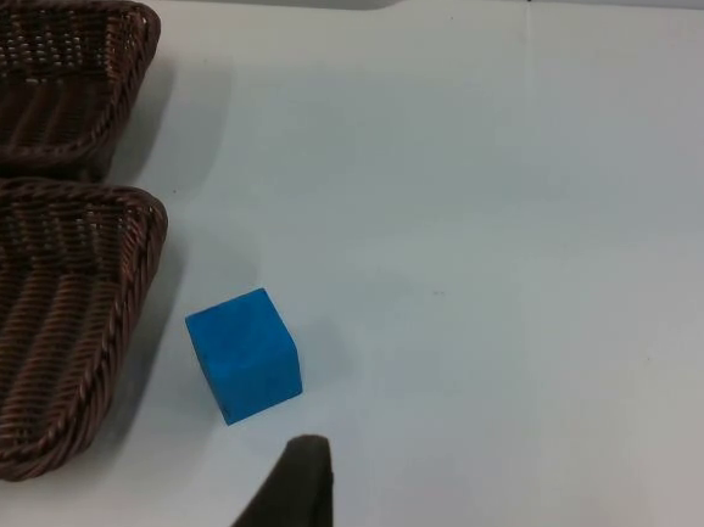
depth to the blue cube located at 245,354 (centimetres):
40.6
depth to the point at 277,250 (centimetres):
52.4
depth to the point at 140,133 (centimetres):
61.1
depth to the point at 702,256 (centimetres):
51.1
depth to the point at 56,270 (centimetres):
49.5
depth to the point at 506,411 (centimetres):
43.5
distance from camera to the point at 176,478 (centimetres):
41.2
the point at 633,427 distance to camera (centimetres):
42.6
